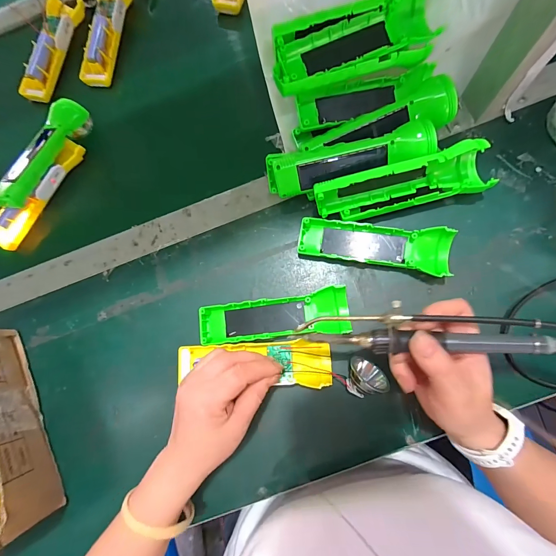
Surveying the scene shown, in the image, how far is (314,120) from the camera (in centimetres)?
34.8

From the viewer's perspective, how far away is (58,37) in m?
0.440

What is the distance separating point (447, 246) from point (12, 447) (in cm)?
48.8

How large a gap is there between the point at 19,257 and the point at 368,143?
465mm

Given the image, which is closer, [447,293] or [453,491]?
[453,491]

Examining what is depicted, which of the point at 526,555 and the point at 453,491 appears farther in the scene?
the point at 453,491

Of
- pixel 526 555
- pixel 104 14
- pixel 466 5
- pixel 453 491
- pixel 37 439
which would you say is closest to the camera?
pixel 526 555

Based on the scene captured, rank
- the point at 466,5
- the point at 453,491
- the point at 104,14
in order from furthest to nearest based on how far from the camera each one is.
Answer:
1. the point at 104,14
2. the point at 466,5
3. the point at 453,491

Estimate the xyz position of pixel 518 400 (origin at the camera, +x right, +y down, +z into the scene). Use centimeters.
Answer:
(24.1, 12.3, 30.5)

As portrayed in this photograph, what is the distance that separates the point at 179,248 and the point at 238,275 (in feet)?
0.270

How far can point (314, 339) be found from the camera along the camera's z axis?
0.846ft

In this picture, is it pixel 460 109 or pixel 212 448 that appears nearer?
pixel 212 448

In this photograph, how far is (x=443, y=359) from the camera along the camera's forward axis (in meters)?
0.222

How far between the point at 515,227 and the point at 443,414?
0.235 m

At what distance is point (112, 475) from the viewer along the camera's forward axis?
0.343 meters

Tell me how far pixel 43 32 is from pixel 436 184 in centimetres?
57.2

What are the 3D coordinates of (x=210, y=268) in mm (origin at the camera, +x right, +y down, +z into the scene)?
(-81, -12, 367)

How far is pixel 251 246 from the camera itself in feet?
1.207

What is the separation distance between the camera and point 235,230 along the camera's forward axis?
37.3cm

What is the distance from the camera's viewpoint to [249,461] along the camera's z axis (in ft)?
1.066

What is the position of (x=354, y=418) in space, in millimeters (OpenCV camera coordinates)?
(81, 148, 324)

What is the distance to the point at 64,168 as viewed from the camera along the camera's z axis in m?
0.396

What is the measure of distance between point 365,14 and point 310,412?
417 mm
